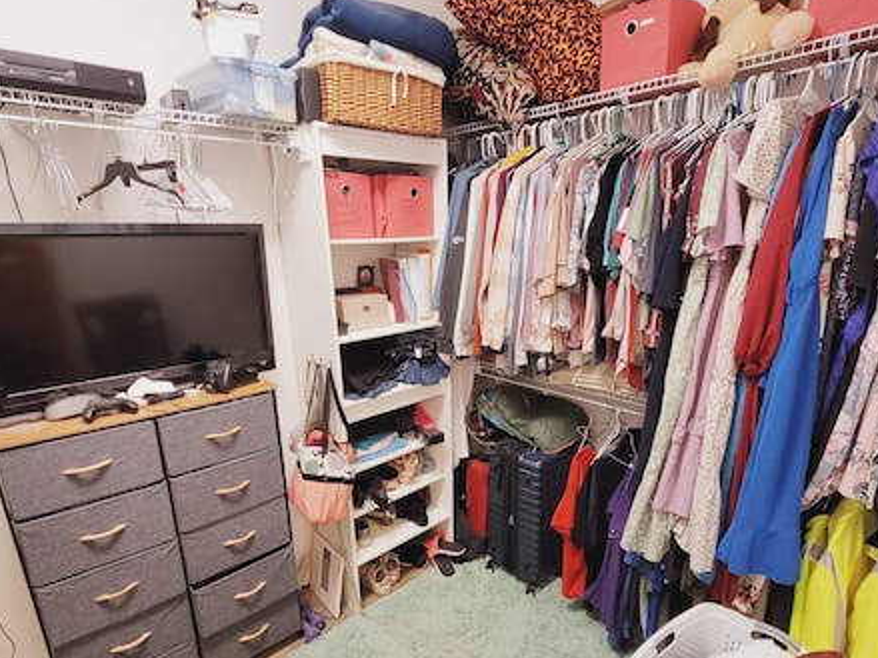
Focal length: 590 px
Tell me the distance from the viewpoint to the blue folded blanket at 383,29. Round it. Say it as you would aloud.
one hundred eighty-five centimetres

Based on this photo, what's the distance between the blue folded blanket at 383,29 and the purple garment at 613,559? Round it. Say it as you would aloud.
one hundred eighty-seven centimetres

What is the Euclidean distance between the point at 67,197 and the point at 257,305? Round it. Say it as you would aloud.
fifty-nine centimetres

Between the point at 779,461 and the point at 51,511, how far is it? Round it. Say it as you would aloud.
one hundred eighty-eight centimetres

Give me the depth of the purple garment at 613,559. Round it. Say it as you would aloud.
two hundred centimetres

